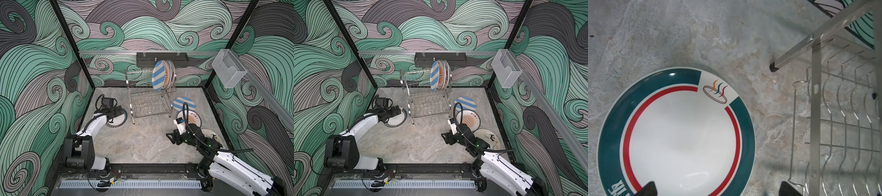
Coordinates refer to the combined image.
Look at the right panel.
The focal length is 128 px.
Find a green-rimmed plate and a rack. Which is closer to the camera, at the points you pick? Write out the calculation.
Green-rimmed plate: pixel (681, 139), depth: about 18.4 cm
Rack: pixel (815, 119), depth: about 15.9 cm
Depths: 15.9 < 18.4
Closer: rack
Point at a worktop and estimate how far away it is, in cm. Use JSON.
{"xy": [597, 56], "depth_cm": 17.1}
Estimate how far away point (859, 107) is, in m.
0.31
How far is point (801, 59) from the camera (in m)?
0.27
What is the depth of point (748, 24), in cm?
24.3
